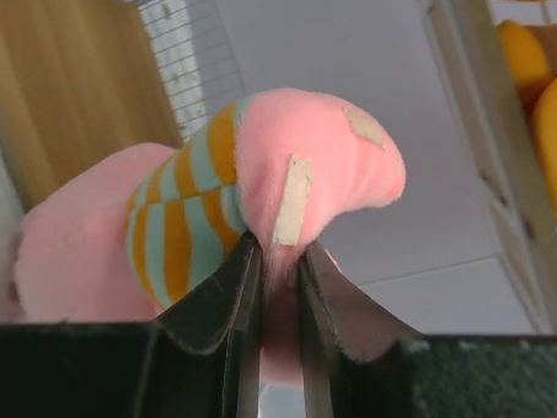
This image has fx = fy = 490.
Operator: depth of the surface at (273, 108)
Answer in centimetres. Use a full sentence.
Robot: Looking through the camera, the surface at (273, 108) is about 14.5 cm away.
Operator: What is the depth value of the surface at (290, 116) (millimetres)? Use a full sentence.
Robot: Looking through the camera, the surface at (290, 116) is about 142 mm away.
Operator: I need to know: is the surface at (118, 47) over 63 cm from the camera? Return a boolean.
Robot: False
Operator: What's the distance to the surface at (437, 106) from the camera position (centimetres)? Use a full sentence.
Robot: From the viewpoint of this photo, the surface at (437, 106) is 46.1 cm away.
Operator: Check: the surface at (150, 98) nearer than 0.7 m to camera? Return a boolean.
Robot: True
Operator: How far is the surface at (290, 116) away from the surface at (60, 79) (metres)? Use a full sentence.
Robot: The surface at (290, 116) and the surface at (60, 79) are 0.218 m apart.
